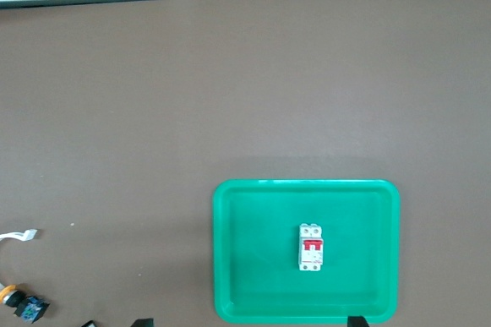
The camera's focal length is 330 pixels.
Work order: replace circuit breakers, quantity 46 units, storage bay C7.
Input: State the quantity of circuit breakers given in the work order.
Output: The work order gives a quantity of 46 units.
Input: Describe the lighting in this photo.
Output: The lighting is soft and fairly even, with only faint shadows on the surface.
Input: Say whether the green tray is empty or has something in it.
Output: The green tray has one item in it, a small white device with a red switch.
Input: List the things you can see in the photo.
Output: There is a green tray, a white circuit breaker with a red switch, a white object at the left edge, a black and orange object at the lower left, and some dark parts along the bottom edge, all on a brownish-grey surface.
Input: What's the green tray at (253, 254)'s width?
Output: 335 millimetres.
